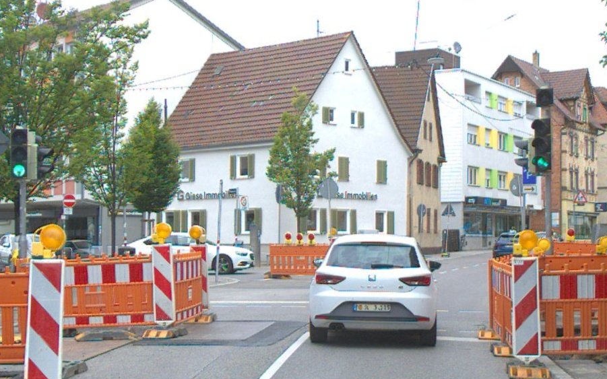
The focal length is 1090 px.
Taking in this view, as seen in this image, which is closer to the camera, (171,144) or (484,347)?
(484,347)

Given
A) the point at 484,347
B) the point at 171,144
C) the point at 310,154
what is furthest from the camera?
the point at 310,154

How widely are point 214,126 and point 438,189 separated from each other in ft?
64.1

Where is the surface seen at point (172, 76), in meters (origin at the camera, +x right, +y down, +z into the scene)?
(-7.10, -5.86, 59.45)

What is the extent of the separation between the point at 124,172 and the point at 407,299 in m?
20.2

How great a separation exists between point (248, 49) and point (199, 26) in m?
3.69

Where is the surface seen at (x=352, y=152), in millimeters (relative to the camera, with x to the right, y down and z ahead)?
(2449, -1777, 54614)

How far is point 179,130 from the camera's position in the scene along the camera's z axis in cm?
5770

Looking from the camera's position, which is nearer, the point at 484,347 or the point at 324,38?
the point at 484,347

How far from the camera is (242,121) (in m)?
54.7

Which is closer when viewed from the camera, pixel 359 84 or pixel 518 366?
pixel 518 366

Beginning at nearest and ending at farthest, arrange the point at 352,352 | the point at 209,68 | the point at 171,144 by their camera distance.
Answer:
the point at 352,352 < the point at 171,144 < the point at 209,68

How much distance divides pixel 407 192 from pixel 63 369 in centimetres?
4729

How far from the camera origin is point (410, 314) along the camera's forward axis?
1374cm

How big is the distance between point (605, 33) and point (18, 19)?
1498 cm

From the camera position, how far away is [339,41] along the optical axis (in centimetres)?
5474

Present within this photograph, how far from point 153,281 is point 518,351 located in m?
5.88

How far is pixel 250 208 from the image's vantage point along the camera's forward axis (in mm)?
46018

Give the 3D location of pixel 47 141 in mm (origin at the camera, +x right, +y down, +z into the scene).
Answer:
(-5799, -1031, 24791)

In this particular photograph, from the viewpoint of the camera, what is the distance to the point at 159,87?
58.8m

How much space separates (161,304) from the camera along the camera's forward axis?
50.3 ft

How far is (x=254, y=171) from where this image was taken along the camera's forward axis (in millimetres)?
52063

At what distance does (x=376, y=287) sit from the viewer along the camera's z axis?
1384 centimetres
